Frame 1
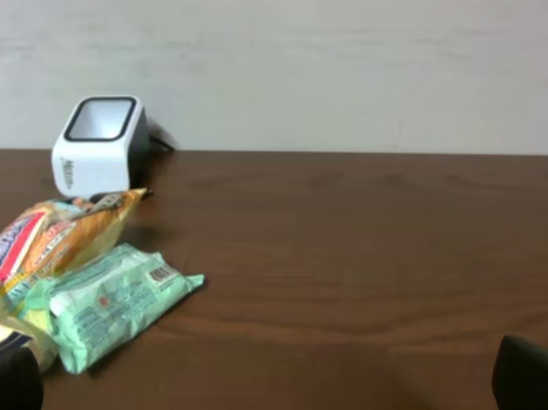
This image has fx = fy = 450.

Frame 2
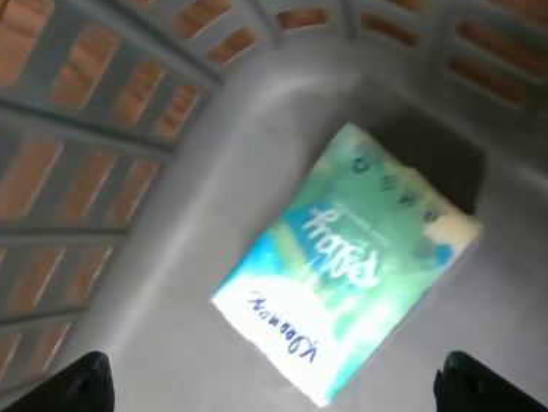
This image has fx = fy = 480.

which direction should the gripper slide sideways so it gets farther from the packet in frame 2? left
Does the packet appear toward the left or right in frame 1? left
